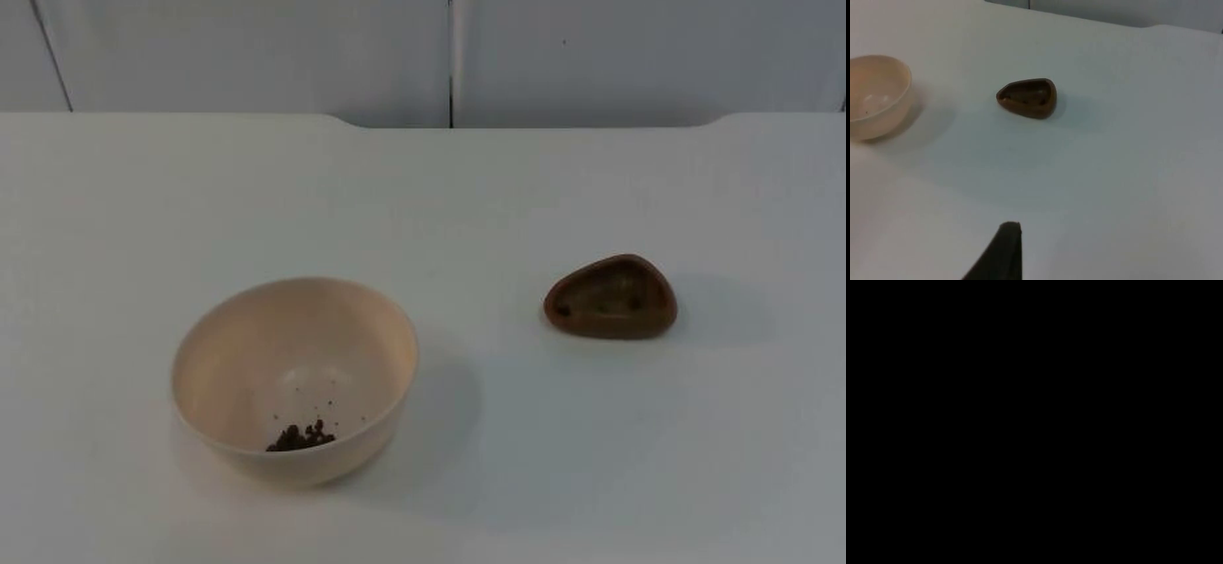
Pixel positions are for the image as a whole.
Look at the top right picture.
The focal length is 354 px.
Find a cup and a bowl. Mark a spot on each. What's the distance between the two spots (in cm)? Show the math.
Cup: at (1028, 96), depth ≈ 56.9 cm
Bowl: at (876, 96), depth ≈ 57.6 cm
Offset across the image ≈ 24.3 cm
Depth offset = 57.6 − 56.9 = 0.7 cm
Straight-line distance = √(offset across the image² + depth offset²) = √(24.3² + 0.7²) = 24.3 cm
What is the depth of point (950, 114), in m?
0.560
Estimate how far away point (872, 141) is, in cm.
52.6
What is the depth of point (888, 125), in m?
0.493
